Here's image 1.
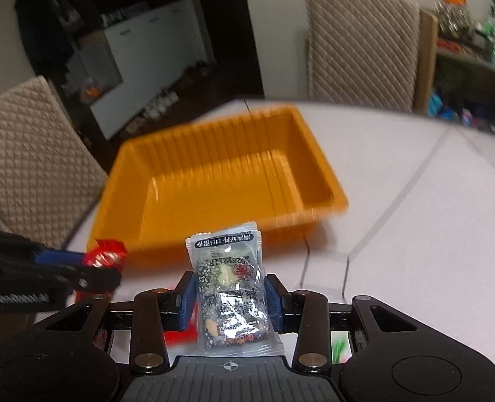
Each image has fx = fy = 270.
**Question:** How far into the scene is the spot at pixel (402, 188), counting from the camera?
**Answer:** 33 cm

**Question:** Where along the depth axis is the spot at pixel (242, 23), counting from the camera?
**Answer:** 251 cm

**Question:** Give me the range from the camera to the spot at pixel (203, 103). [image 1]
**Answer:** 229 cm

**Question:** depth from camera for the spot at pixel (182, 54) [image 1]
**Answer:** 260 cm

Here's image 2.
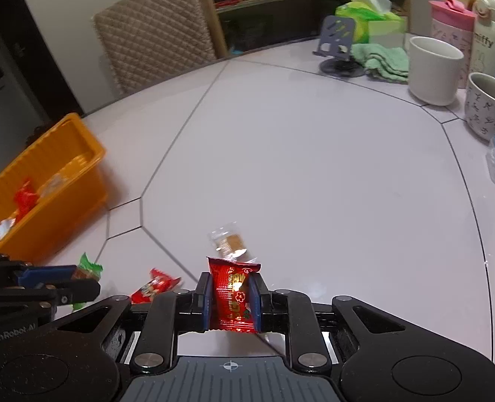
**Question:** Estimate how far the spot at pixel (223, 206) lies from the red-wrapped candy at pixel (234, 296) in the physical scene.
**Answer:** 15 cm

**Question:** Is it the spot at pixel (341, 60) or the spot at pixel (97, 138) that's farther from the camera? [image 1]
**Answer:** the spot at pixel (97, 138)

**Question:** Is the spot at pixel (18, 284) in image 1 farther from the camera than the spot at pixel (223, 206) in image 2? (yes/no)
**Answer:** no

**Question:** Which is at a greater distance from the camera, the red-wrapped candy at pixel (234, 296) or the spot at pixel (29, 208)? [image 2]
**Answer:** the spot at pixel (29, 208)

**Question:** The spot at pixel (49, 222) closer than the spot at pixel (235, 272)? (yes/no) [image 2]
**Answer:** no

